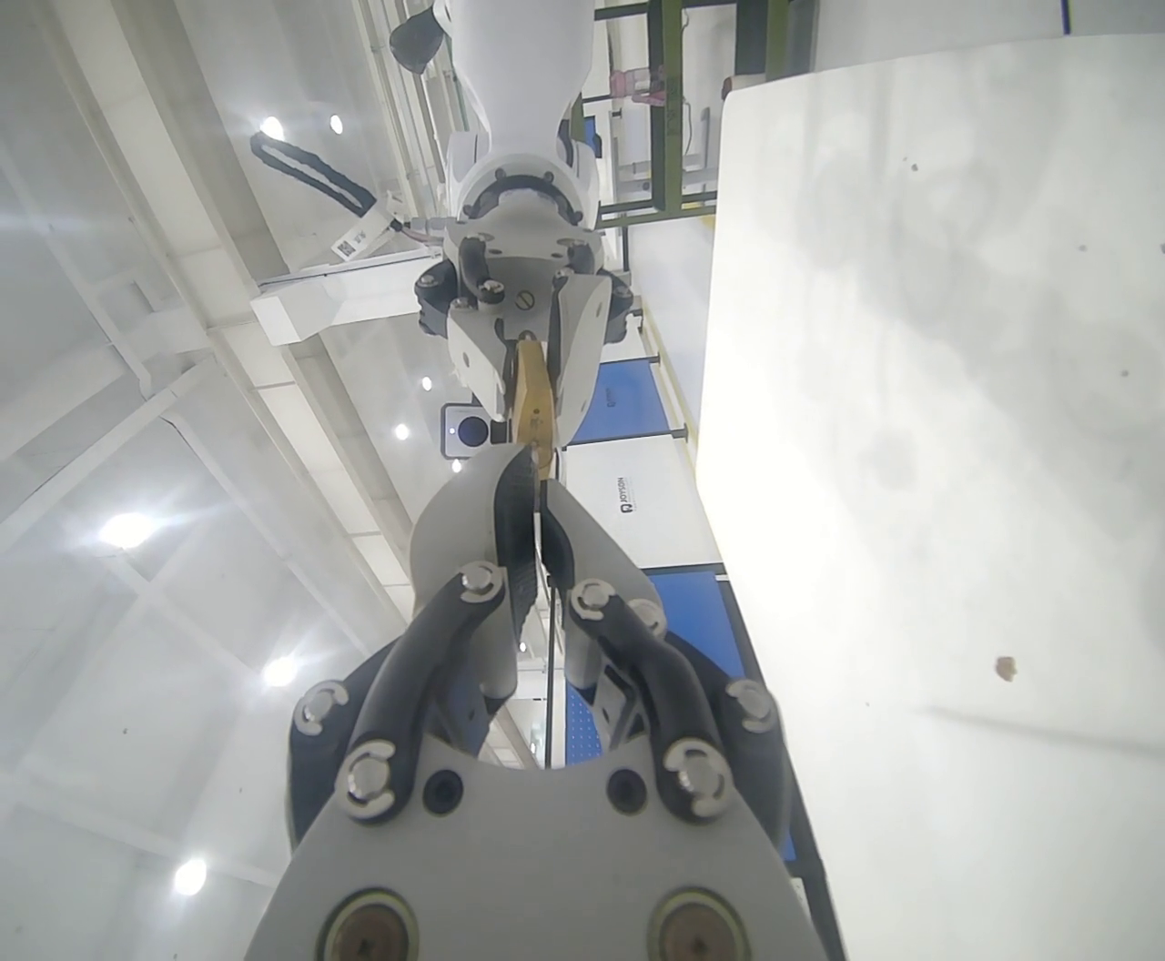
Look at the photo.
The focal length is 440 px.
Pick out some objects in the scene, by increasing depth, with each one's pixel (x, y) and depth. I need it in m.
white camera: [466, 429]; 0.261 m
green metal frame: [762, 40]; 1.223 m

